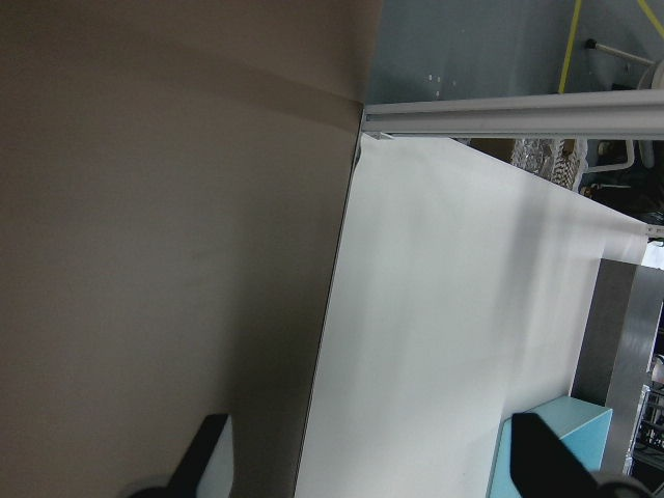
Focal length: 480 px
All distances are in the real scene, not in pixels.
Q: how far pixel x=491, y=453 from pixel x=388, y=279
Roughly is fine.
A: 41 centimetres
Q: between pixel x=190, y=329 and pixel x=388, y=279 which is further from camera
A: pixel x=388, y=279
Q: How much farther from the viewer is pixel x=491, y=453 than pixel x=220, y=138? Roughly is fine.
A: 35 centimetres
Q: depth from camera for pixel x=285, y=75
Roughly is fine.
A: 50 centimetres
